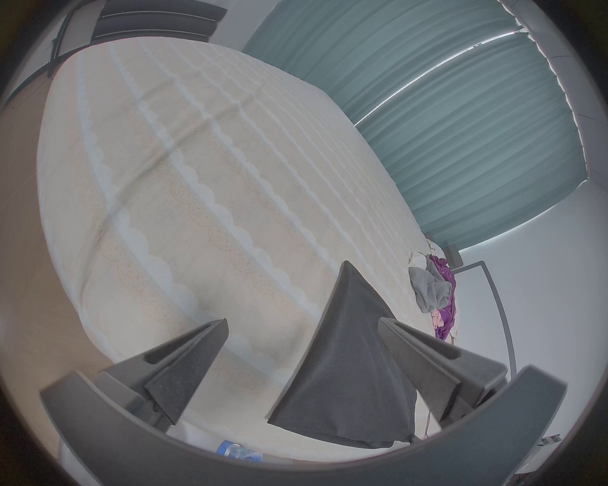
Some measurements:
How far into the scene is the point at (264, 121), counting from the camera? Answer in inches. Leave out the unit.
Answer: 10.1
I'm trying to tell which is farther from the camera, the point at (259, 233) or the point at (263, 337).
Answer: point at (259, 233)
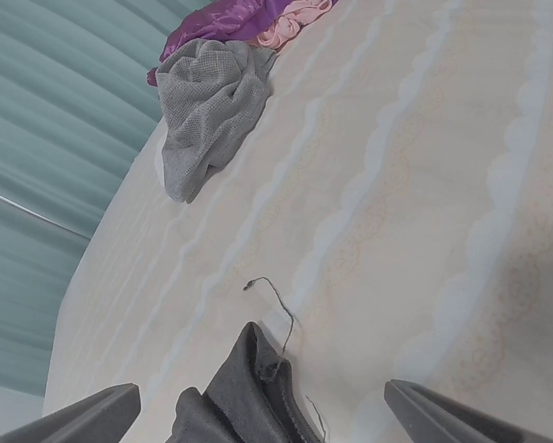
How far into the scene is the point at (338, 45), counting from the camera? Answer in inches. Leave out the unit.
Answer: 10.2
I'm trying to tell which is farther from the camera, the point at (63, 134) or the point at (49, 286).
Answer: point at (49, 286)
